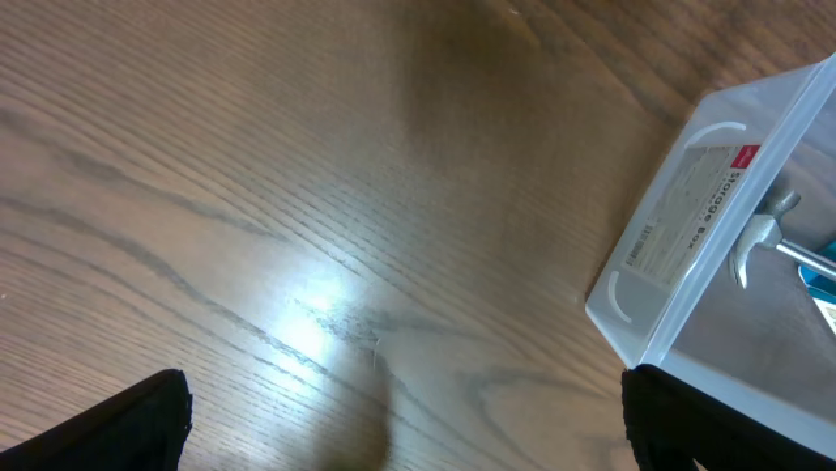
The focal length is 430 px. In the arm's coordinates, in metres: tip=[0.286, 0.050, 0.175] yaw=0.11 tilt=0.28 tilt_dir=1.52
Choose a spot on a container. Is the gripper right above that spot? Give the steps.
Container: pixel (741, 340)
Where the gripper would land: (407, 235)
Offset right in the picture ≈ 0.239 m
Offset up in the picture ≈ -0.076 m
Picture right, in the arm's axes = (cos(yaw), sin(yaw)) = (cos(0.11), sin(0.11)) = (0.994, 0.110)
Picture up, in the arm's axes = (-sin(yaw), cos(yaw)) = (-0.110, 0.994)
Move = offset right × picture right + offset up × picture up = 0.239 × (0.994, 0.110) + (-0.076) × (-0.110, 0.994) = (0.246, -0.049) m
Goal = tip + move = (0.286, 0.050) + (0.246, -0.049) = (0.532, 0.001) m
Length of the move = √(0.246² + (-0.049)²) = 0.251 m
Lined up (within 0.02 m)? 0.251 ≥ 0.02, so no
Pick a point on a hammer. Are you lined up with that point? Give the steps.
Hammer: pixel (762, 233)
Where the gripper would land: (407, 235)
Offset right in the picture ≈ 0.227 m
Offset up in the picture ≈ 0.005 m
Picture right, in the arm's axes = (cos(yaw), sin(yaw)) = (cos(0.11), sin(0.11)) = (0.994, 0.110)
Picture up, in the arm's axes = (-sin(yaw), cos(yaw)) = (-0.110, 0.994)
Move = offset right × picture right + offset up × picture up = 0.227 × (0.994, 0.110) + 0.005 × (-0.110, 0.994) = (0.225, 0.030) m
Goal = tip + move = (0.286, 0.050) + (0.225, 0.030) = (0.511, 0.080) m
Length of the move = √(0.225² + 0.030²) = 0.227 m
Lined up (within 0.02 m)? 0.227 ≥ 0.02, so no
